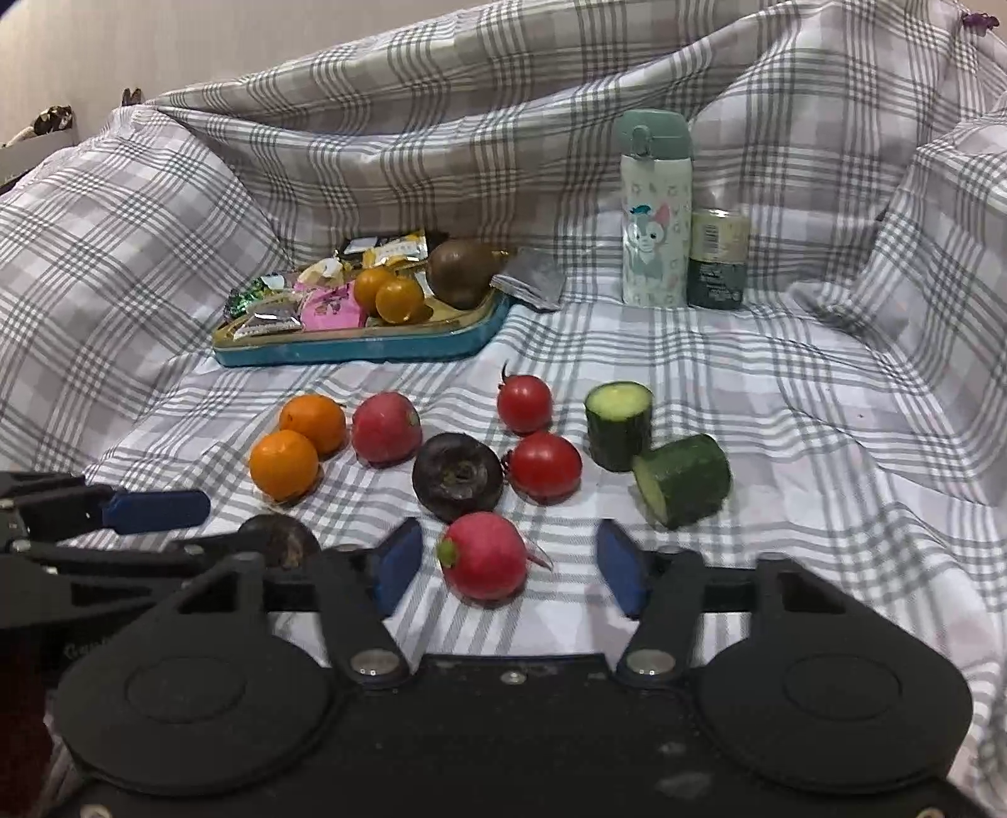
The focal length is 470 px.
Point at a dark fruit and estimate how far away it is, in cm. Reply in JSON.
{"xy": [456, 472], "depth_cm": 23.0}
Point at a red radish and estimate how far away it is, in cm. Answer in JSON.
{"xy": [386, 433], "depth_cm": 25.9}
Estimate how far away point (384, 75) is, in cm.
39.6
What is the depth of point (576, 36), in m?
0.354
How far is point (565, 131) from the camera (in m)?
0.396
